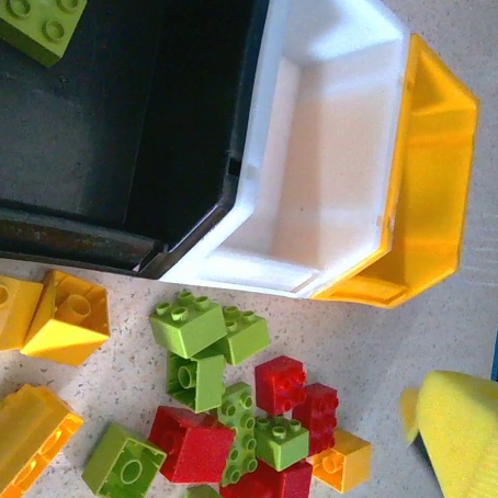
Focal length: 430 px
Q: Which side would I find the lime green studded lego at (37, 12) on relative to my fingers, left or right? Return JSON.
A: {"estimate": "left"}
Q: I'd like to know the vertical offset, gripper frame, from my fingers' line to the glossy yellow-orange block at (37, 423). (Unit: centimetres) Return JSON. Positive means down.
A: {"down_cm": 8.6}
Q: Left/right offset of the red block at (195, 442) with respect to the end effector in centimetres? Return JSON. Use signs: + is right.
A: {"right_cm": -0.5}
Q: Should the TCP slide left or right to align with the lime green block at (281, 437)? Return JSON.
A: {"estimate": "right"}
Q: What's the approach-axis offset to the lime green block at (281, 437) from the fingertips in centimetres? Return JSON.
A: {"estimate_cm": 13.2}
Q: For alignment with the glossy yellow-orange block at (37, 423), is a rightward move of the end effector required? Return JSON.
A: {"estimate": false}
